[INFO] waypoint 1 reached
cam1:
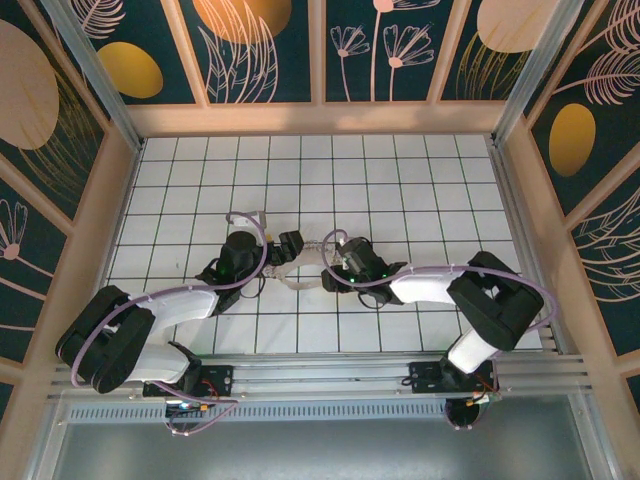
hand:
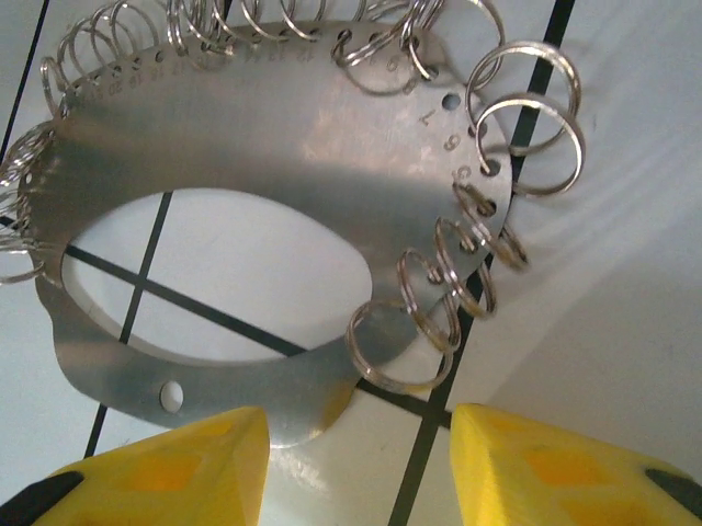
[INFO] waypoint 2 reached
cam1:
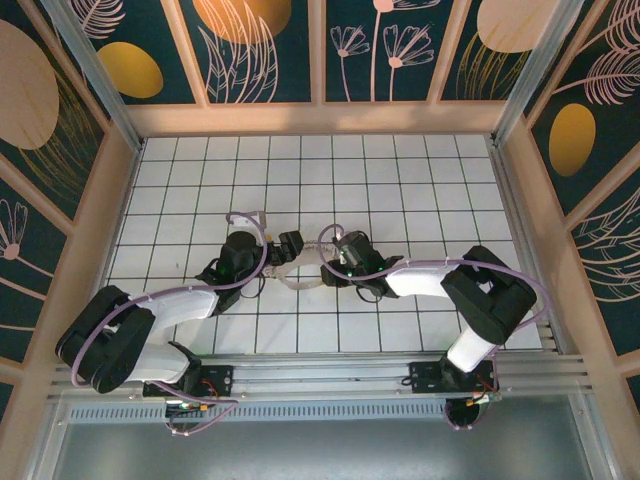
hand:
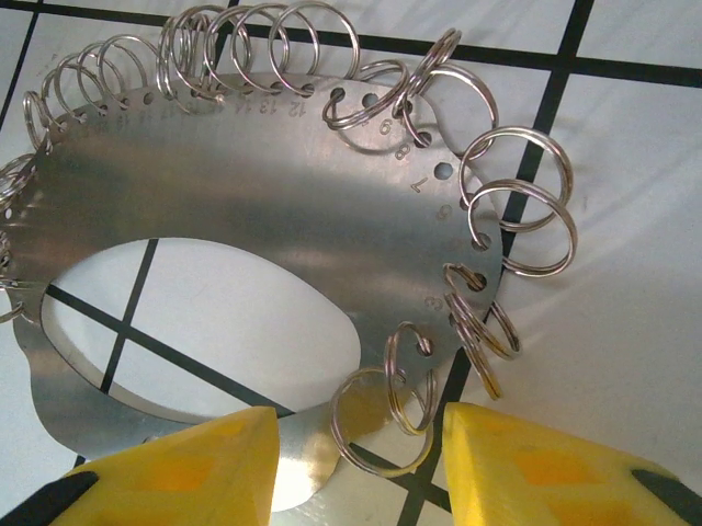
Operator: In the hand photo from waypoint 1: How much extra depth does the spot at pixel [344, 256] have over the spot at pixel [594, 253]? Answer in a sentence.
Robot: It's 22 millimeters farther away.
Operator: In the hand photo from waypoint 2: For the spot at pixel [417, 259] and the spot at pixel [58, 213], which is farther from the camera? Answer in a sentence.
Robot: The spot at pixel [58, 213] is farther.
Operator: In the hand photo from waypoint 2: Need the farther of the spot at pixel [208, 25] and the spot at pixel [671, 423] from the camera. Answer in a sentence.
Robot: The spot at pixel [208, 25] is the more distant one.
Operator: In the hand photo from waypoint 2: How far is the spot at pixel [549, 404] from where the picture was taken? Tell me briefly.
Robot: Roughly 88 millimeters.
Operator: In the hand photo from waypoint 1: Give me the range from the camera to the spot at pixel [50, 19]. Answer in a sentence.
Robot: That's 176 millimeters.
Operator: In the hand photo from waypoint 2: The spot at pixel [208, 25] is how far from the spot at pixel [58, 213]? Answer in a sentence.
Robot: It comes to 82 millimeters.
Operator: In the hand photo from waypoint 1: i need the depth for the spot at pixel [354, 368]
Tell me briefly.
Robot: Approximately 104 millimeters.
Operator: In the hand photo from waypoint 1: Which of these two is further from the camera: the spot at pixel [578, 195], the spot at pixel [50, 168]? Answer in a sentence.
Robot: It's the spot at pixel [50, 168].
